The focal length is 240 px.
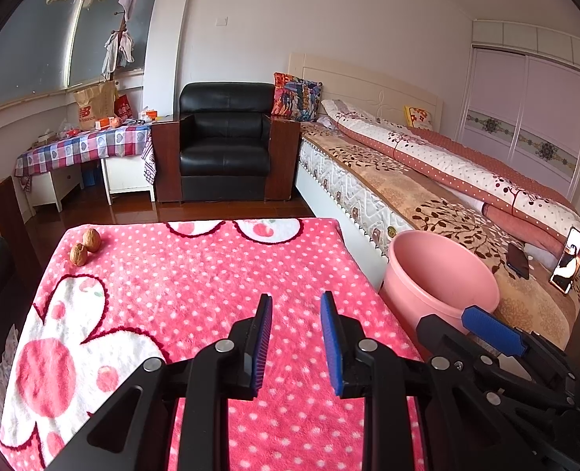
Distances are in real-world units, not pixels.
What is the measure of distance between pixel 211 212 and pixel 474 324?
145.8 cm

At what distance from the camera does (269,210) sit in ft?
5.002

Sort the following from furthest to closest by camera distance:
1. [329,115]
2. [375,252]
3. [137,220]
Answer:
1. [329,115]
2. [137,220]
3. [375,252]

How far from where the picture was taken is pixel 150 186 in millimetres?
1397

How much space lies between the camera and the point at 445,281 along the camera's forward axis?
43.6cm

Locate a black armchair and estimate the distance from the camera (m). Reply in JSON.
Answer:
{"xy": [224, 151], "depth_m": 1.383}

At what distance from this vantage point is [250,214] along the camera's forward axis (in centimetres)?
146.2

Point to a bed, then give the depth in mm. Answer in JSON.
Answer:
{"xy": [432, 174], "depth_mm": 788}

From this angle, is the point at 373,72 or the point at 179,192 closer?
the point at 179,192

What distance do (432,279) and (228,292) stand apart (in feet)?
1.372

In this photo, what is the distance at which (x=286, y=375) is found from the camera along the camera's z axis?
21.3cm

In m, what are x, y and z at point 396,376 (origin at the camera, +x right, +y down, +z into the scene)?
(0.033, 0.044, 0.060)

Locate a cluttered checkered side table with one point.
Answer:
[86, 147]

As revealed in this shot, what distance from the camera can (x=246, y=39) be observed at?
4.954 feet

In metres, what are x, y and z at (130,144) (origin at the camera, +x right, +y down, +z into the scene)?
(-0.986, -0.563, 1.183)

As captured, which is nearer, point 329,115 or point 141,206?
point 141,206

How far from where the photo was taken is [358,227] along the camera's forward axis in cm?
89.5

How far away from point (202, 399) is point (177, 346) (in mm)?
205

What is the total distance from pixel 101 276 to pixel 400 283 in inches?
17.25

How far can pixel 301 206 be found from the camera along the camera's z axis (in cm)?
160.7

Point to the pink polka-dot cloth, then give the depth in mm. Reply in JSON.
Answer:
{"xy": [201, 277], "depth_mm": 312}
